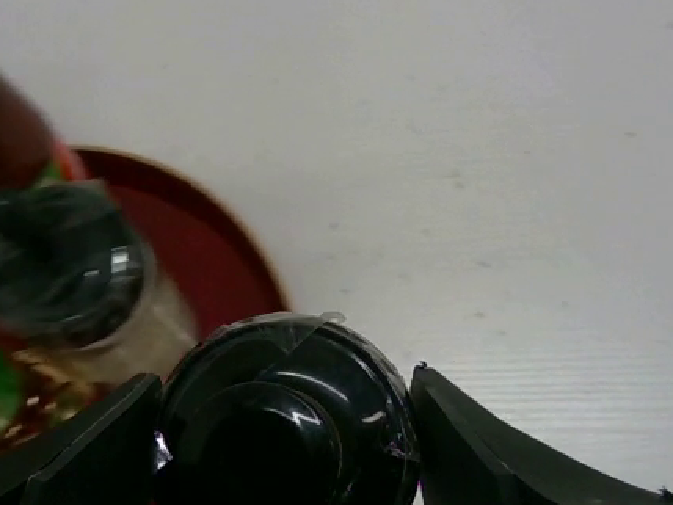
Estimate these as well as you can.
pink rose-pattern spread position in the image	not in the image
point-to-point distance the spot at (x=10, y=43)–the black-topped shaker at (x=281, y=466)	17 in
